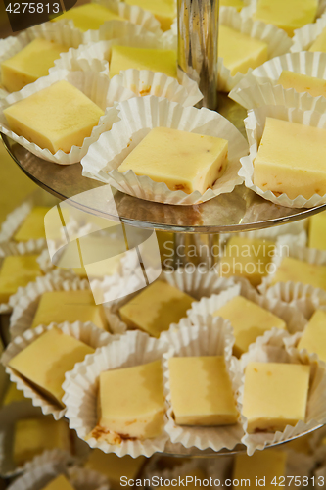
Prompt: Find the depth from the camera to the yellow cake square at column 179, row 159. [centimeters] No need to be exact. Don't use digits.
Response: thirty centimetres

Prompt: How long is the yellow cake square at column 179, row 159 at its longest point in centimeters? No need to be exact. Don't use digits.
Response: four centimetres

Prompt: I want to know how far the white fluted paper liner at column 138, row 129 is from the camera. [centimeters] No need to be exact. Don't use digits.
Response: thirty-two centimetres

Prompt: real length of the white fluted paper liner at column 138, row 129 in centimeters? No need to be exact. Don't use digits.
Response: seven centimetres

